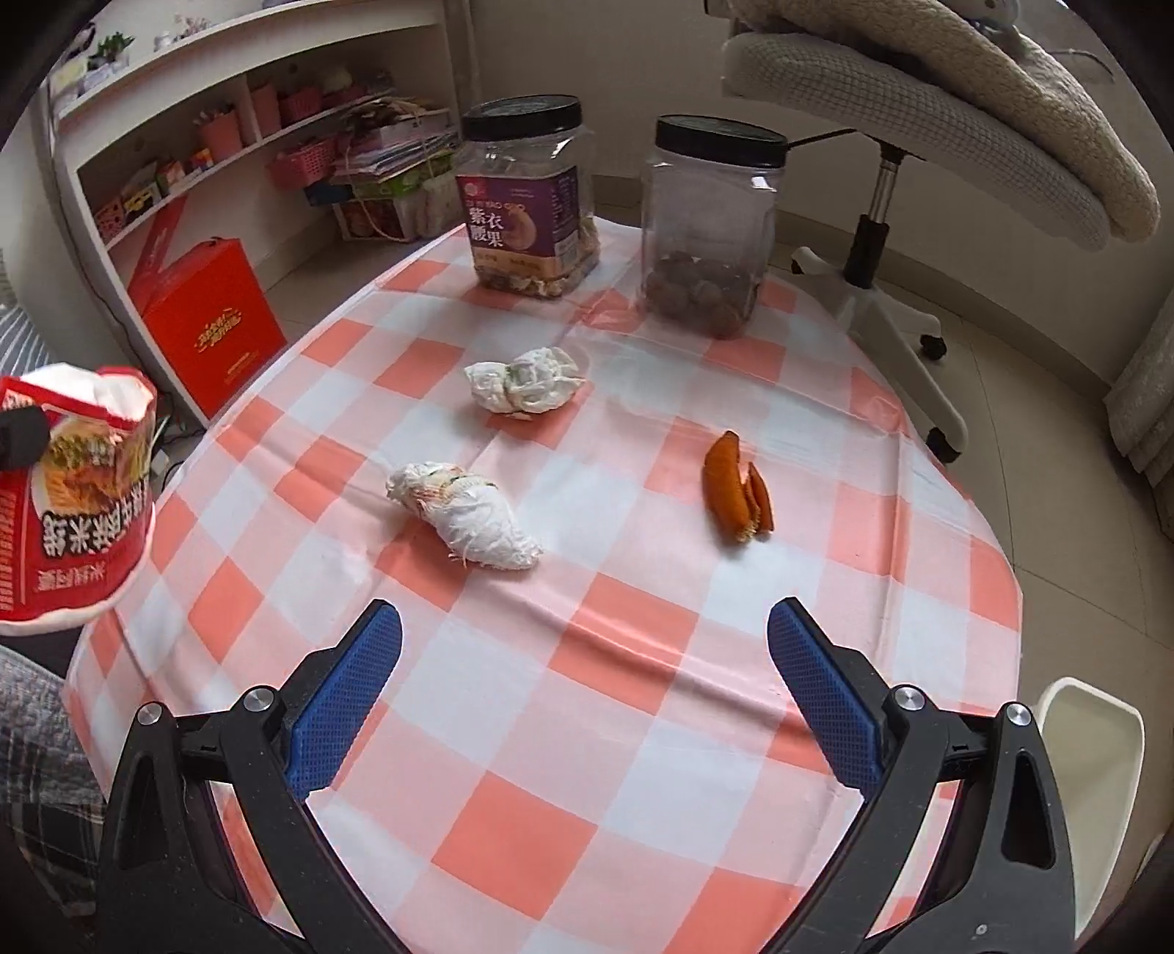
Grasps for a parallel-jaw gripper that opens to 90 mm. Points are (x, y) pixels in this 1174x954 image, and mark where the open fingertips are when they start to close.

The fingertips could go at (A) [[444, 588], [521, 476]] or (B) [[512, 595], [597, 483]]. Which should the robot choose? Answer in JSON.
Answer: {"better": "A", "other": "slips"}

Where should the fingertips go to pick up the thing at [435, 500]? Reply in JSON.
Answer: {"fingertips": [[428, 560], [505, 478]]}

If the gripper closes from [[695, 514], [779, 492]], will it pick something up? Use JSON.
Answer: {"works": true}

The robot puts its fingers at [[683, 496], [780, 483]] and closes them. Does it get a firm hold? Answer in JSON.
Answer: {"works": true}

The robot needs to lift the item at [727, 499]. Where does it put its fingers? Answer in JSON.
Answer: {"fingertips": [[690, 494], [769, 478]]}

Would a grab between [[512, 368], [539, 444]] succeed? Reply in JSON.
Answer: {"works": true}

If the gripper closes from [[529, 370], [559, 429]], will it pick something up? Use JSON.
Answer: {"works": true}

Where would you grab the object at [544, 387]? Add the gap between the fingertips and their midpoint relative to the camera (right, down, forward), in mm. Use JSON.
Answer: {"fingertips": [[462, 413], [588, 369]], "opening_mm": 88, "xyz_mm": [-39, -58, 288]}

